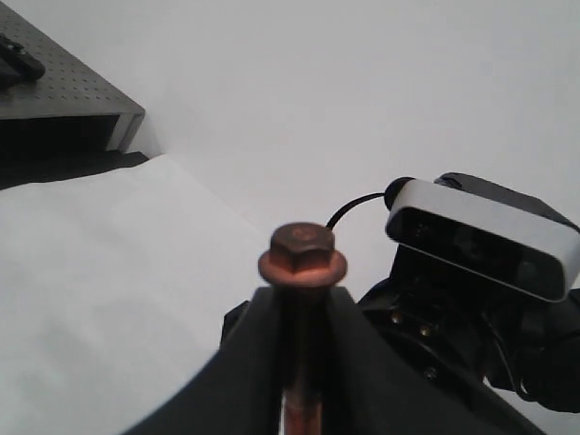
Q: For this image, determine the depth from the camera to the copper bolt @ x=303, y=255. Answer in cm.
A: ~9.9 cm
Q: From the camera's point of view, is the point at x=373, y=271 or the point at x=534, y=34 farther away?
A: The point at x=373, y=271
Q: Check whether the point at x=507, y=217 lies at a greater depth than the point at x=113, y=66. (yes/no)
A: No
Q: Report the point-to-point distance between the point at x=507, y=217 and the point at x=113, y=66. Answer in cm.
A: ~78.6 cm
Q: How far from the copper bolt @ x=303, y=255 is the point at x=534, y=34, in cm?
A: ~66.6 cm
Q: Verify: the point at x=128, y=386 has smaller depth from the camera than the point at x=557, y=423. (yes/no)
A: Yes
